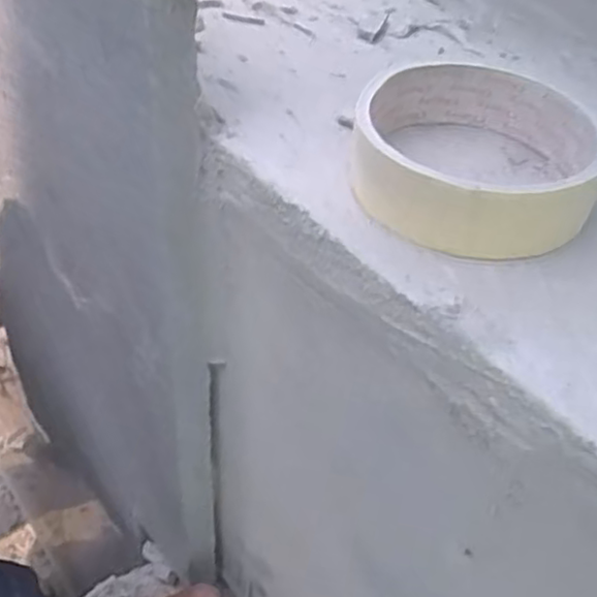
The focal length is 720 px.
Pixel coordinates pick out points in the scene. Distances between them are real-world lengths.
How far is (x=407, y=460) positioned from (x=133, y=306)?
159 millimetres

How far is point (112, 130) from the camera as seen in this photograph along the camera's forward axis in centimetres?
28.3

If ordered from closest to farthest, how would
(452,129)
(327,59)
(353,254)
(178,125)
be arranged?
1. (353,254)
2. (178,125)
3. (452,129)
4. (327,59)

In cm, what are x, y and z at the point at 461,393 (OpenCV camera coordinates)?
(4.6, 2.7, 20.0)

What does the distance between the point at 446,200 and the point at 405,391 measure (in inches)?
2.39

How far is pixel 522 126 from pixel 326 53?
0.101 meters

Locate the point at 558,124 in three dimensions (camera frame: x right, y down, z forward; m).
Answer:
(0.092, -0.061, 0.250)

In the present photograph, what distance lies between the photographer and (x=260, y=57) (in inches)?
12.16

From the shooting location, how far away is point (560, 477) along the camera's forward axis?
182 mm

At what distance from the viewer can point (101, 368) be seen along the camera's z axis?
43.3 centimetres

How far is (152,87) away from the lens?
0.238 meters

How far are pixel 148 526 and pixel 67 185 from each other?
10.15 inches

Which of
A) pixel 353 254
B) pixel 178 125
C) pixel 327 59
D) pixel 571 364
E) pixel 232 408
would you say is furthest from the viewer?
pixel 232 408

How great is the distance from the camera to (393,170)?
0.703 ft

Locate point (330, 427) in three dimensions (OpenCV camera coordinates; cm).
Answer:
(1.2, 5.0, 27.6)

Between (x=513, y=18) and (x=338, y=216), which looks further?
(x=513, y=18)

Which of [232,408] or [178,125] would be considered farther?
[232,408]

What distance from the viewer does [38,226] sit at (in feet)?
1.377

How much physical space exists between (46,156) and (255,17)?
0.125 meters

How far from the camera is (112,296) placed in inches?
14.22

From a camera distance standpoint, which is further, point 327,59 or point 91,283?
point 91,283

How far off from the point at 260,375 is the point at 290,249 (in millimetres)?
87

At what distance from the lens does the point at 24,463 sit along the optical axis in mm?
1392
